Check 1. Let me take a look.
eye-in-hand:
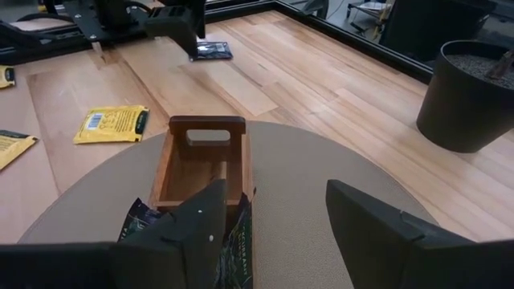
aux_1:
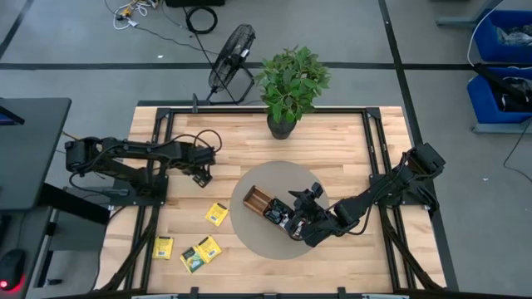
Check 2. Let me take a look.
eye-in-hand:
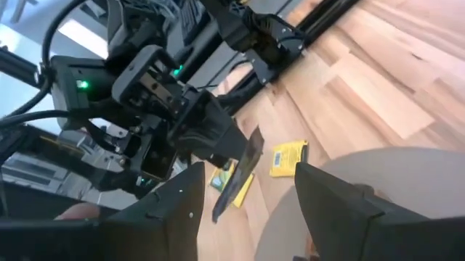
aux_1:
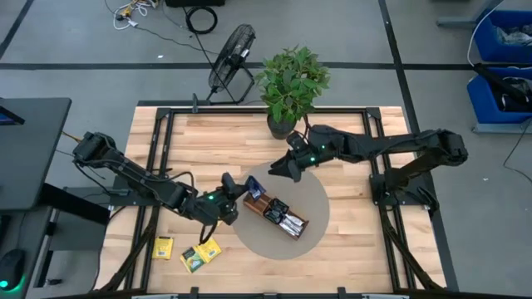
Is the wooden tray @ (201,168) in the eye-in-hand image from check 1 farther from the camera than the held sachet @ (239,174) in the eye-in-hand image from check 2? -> yes
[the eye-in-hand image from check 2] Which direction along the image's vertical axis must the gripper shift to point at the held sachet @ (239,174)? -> down
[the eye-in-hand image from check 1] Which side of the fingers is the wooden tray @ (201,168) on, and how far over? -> left 65 millimetres
